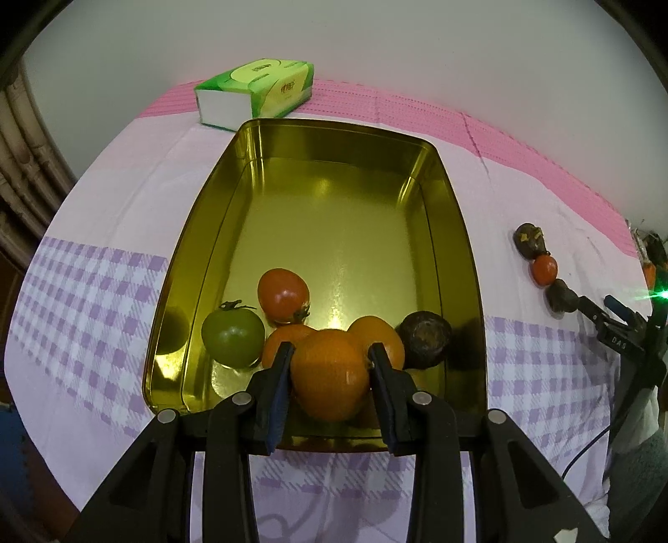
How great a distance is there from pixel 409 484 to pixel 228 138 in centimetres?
36.8

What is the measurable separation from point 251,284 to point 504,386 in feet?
0.683

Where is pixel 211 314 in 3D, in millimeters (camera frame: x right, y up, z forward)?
(-67, -17, 131)

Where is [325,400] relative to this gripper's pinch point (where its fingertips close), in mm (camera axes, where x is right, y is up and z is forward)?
(-3, -11, -37)

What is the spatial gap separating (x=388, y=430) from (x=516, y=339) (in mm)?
177

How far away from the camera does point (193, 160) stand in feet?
0.746

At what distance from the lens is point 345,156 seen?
0.752 ft

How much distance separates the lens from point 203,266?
16.1 centimetres

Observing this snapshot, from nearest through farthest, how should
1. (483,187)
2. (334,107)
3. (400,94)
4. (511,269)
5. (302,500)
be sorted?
(302,500) → (511,269) → (483,187) → (334,107) → (400,94)

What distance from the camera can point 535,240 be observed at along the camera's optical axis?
0.670 feet

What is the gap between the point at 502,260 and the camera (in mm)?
212

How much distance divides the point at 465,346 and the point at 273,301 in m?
0.118

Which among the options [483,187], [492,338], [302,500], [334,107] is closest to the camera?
[302,500]

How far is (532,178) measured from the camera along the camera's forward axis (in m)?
0.289

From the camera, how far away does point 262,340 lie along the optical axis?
13.8cm

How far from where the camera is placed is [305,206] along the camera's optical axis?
0.683 ft

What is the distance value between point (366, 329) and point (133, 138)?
0.414 meters

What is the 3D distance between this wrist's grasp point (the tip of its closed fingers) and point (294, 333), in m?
0.021

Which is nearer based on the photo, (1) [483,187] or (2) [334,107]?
(1) [483,187]

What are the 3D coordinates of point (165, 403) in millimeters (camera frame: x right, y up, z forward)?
(-91, -65, 107)

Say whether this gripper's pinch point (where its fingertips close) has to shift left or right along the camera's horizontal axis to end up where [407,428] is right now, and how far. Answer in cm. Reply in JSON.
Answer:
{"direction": "right", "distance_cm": 2.3}

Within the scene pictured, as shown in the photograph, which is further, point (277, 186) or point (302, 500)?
point (277, 186)

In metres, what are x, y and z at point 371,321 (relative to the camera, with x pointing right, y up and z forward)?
(0.022, -0.021, 0.141)

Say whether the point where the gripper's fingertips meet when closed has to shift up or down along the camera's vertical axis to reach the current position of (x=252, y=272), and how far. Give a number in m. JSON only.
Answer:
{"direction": "up", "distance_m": 0.043}

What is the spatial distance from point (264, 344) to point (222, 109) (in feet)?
0.894

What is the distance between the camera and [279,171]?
22.4 cm

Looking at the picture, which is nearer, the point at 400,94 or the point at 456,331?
the point at 456,331
